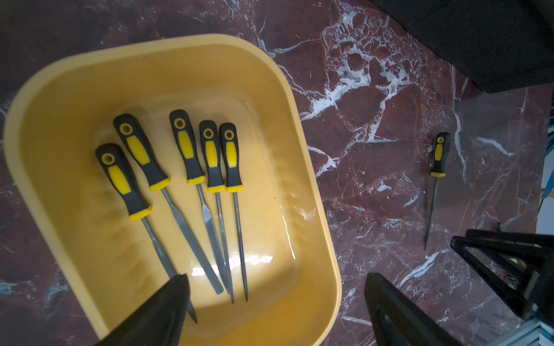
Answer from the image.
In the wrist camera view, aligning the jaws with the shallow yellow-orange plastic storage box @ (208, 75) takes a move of 0.06 m left and 0.08 m up.
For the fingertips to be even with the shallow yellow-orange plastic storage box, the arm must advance 0.11 m.
